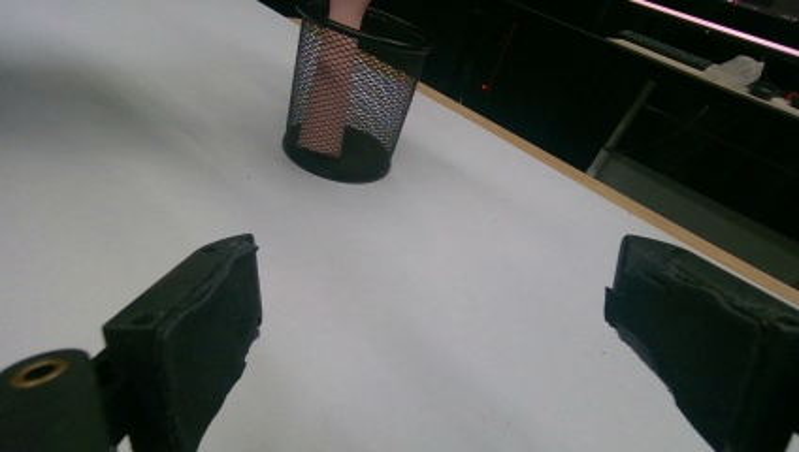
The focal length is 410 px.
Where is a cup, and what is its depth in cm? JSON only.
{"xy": [349, 104], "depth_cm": 26.2}
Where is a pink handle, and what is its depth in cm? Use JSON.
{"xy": [325, 89], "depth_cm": 25.9}
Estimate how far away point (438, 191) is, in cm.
31.8
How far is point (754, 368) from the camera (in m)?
0.058
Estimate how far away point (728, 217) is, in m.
1.432
